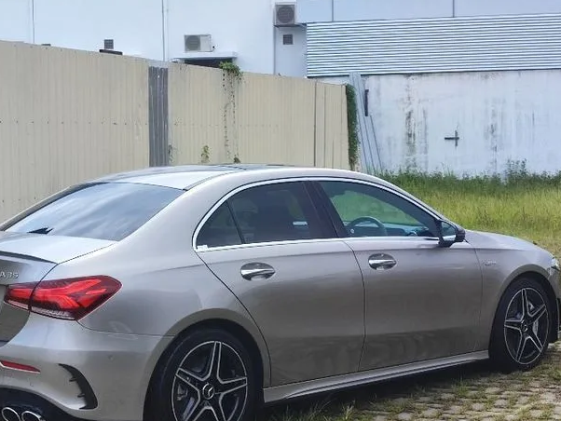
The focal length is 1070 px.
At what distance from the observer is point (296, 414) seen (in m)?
6.43

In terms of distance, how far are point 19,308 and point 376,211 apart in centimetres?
259

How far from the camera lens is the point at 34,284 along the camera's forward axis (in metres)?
5.24

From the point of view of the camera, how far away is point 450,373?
760 centimetres

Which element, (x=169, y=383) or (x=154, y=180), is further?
(x=154, y=180)

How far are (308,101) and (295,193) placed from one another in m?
17.5

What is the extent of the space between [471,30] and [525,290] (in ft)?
75.9

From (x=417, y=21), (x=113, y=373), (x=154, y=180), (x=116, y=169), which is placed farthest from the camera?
(x=417, y=21)

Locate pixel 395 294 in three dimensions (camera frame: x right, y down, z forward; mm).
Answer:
(703, 516, 6585)

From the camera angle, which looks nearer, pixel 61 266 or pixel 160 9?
pixel 61 266

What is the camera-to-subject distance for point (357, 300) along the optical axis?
6344 mm

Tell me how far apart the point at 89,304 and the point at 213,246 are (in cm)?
89

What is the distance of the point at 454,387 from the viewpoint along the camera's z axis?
7.16 m

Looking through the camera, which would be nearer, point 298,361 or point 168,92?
point 298,361

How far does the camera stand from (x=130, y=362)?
5.24 meters

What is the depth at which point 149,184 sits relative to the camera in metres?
6.29

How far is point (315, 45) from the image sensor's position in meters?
30.8

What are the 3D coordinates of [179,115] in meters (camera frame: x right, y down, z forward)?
(-1.65, -1.55, 17.45)

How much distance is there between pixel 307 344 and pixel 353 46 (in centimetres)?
2516

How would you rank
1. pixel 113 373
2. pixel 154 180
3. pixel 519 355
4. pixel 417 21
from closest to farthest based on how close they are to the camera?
pixel 113 373 → pixel 154 180 → pixel 519 355 → pixel 417 21

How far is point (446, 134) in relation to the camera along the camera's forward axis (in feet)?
96.6

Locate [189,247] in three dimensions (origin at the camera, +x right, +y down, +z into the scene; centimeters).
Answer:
(-48, 20, 571)

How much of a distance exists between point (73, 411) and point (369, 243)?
7.34ft
